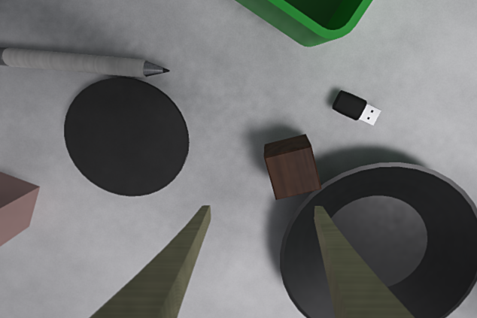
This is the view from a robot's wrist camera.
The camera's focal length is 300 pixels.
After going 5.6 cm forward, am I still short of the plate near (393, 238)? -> Yes
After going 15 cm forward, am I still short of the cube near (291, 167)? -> No
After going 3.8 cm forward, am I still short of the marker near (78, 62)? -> Yes
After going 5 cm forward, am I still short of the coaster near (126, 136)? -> Yes
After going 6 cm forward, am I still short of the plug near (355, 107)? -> Yes
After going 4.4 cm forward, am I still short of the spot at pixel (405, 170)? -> Yes
